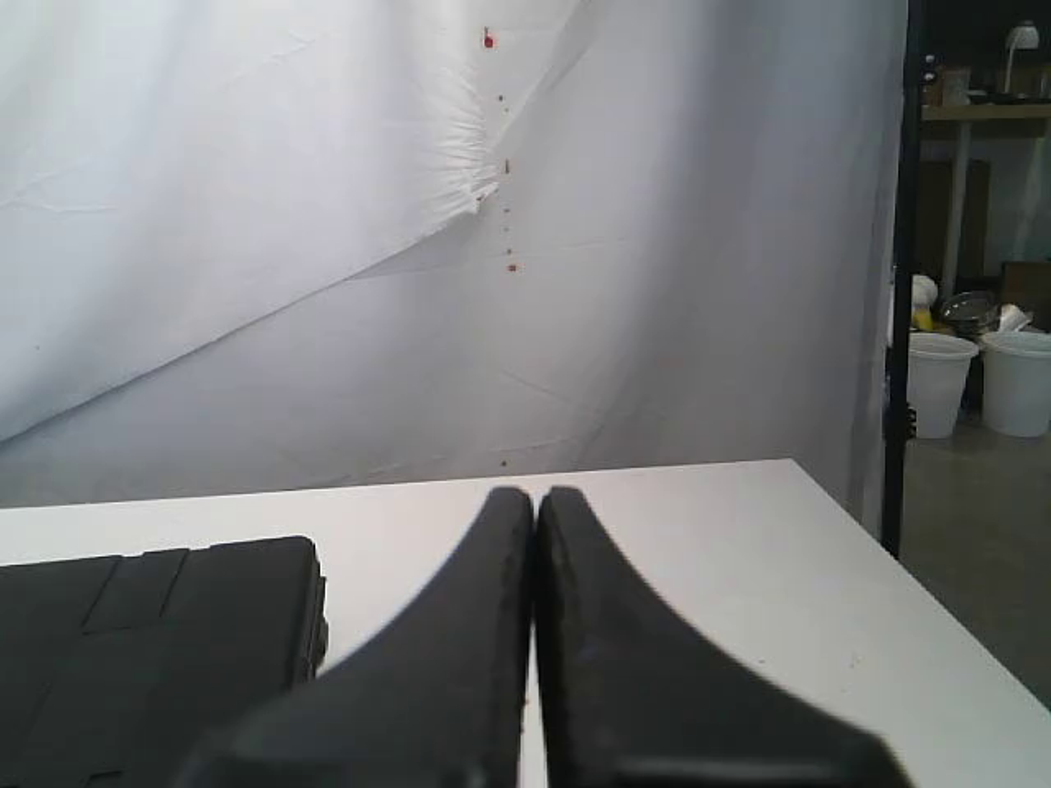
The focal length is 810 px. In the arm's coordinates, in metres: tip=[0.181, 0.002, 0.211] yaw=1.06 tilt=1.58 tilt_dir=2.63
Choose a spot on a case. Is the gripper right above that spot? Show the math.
Case: pixel (148, 655)
Where the gripper would land: below the image
Error right in the image ~ -0.185 m
Error up in the image ~ 0.229 m
Image right, in the arm's axes = (cos(yaw), sin(yaw)) = (cos(1.06), sin(1.06)) = (0.489, 0.872)
Image up, in the arm's axes = (-sin(yaw), cos(yaw)) = (-0.872, 0.489)
Move = error right * image right + error up * image up = -0.185 * (0.489, 0.872) + 0.229 * (-0.872, 0.489) = (-0.290, -0.049) m
Goal = tip + move = (0.181, 0.002) + (-0.290, -0.049) = (-0.109, -0.047) m
Length of the move = sqrt((-0.290)**2 + (-0.049)**2) = 0.294 m
Lined up (within 0.02 m)? 0.294 >= 0.02, so no
